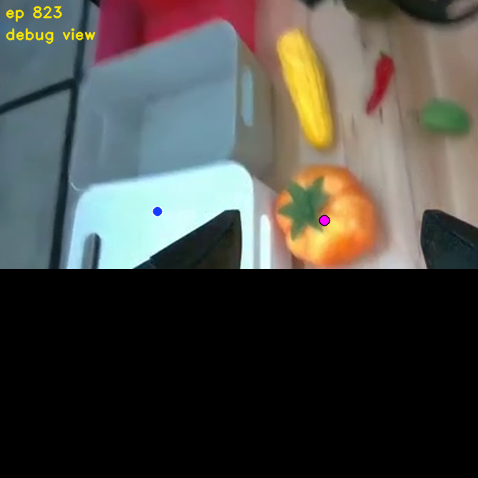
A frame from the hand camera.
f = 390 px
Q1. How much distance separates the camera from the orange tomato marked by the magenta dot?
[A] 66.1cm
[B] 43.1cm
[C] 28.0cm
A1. [C]

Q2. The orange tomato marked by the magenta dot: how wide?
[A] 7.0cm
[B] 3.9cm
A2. [A]

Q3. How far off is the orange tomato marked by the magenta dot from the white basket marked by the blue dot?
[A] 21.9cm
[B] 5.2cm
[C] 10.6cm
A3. [A]

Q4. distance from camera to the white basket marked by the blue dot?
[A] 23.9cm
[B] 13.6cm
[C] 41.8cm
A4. [C]

